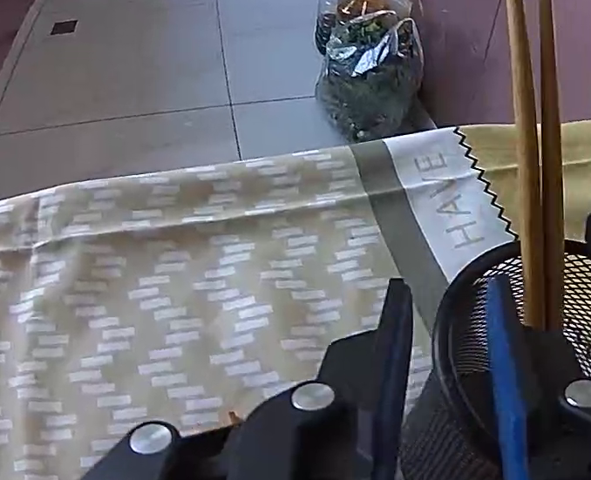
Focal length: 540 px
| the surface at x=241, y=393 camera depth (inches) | 9 |
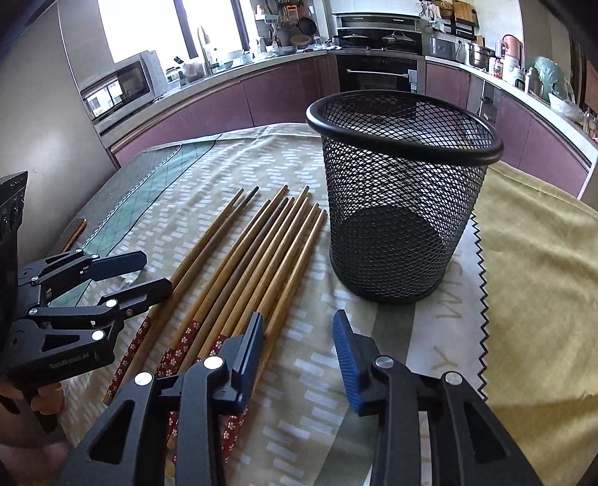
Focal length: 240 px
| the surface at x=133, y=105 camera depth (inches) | 25 |
